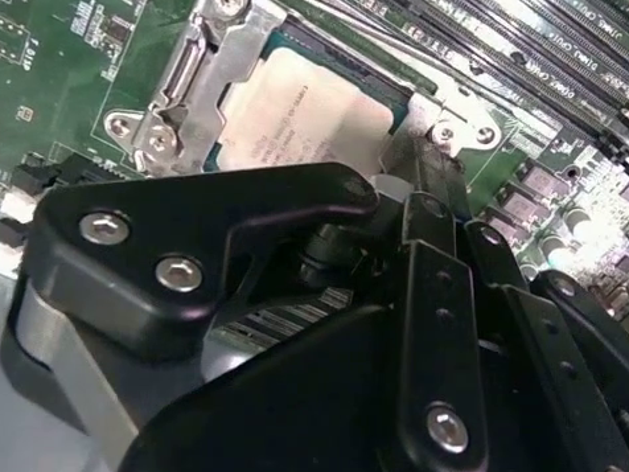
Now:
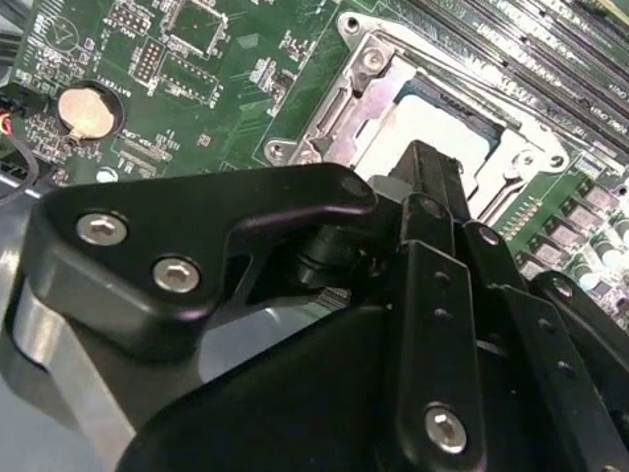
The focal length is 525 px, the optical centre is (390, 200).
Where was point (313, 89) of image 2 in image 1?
[159, 43]
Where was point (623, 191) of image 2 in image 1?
[572, 173]
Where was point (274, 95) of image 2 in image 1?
[107, 52]
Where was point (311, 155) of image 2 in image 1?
[163, 131]
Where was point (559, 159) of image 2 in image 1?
[489, 132]
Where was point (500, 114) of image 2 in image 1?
[407, 74]
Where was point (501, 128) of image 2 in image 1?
[409, 93]
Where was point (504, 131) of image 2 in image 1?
[412, 96]
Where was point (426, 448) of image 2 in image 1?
on the gripper
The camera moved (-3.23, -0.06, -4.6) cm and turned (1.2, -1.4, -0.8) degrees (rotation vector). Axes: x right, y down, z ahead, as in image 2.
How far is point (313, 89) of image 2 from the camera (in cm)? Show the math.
In image 1: (159, 43)
Lens distortion: small
Without the rotation = (159, 43) rotated by (-1.2, 1.4, 0.8) degrees = (178, 53)
Shift in x = 178 - 313 = -135 px
Pixels from centre = 178 - 390 = -212 px
Depth = (focal length · move right - pixels from centre · move ahead) / shift = (525 · (-3.23) - (-212) · (-4.6)) / (-135) = (-1695.75 - 975.2) / (-135) = -2670.95 / (-135) = 19.8 cm
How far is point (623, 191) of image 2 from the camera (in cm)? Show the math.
In image 1: (572, 173)
Lens distortion: small
Without the rotation = (572, 173) rotated by (-1.2, 1.4, 0.8) degrees = (587, 186)
Shift in x = 587 - 623 = -36 px
Pixels from centre = 587 - 390 = 197 px
Depth = (focal length · move right - pixels from centre · move ahead) / shift = (525 · (-3.23) - 197 · (-4.6)) / (-36) = (-1695.75 - (-906.2)) / (-36) = -789.55 / (-36) = 21.9 cm
